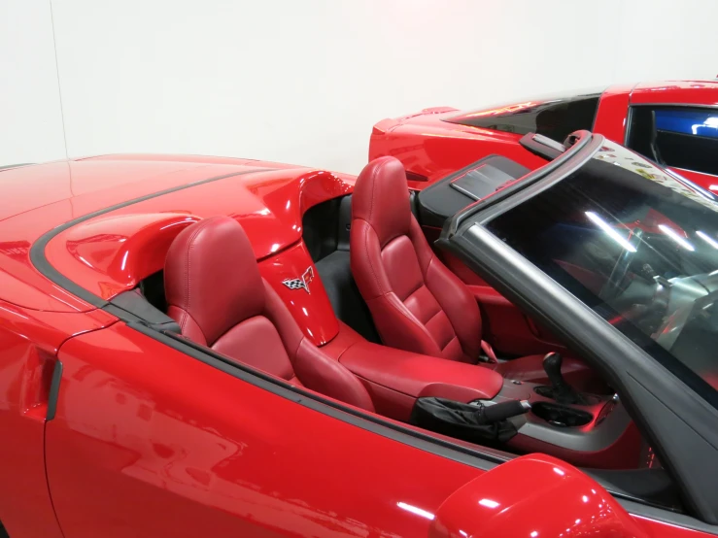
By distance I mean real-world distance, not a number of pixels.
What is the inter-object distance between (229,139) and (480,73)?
9.56 ft

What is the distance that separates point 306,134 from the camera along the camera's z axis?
4945mm

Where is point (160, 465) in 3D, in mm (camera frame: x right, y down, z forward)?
(-330, 328, 1065)

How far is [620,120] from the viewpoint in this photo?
318 cm

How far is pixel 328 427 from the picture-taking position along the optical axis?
1084 mm

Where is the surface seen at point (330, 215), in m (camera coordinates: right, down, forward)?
(-0.11, -0.21, 2.47)

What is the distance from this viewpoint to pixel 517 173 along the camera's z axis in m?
2.93

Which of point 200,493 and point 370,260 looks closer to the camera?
point 200,493

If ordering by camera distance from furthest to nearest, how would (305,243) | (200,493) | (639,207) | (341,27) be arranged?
1. (341,27)
2. (305,243)
3. (639,207)
4. (200,493)

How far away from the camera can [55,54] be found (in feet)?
11.5

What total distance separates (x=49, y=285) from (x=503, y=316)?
1712 millimetres

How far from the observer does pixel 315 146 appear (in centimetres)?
504

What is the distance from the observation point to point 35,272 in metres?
1.33

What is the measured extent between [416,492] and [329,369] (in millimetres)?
813

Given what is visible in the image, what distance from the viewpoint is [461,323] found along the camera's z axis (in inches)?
96.0

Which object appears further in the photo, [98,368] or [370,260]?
[370,260]

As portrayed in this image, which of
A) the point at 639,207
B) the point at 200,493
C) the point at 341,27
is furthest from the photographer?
the point at 341,27

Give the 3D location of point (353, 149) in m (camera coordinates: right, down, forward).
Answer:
(-0.05, -1.01, 5.38)

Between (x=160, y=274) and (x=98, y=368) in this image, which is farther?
(x=160, y=274)

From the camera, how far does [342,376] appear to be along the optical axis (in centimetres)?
175

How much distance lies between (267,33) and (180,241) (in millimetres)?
3345

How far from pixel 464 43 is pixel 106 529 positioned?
5.66m

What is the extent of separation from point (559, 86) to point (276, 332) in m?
5.94
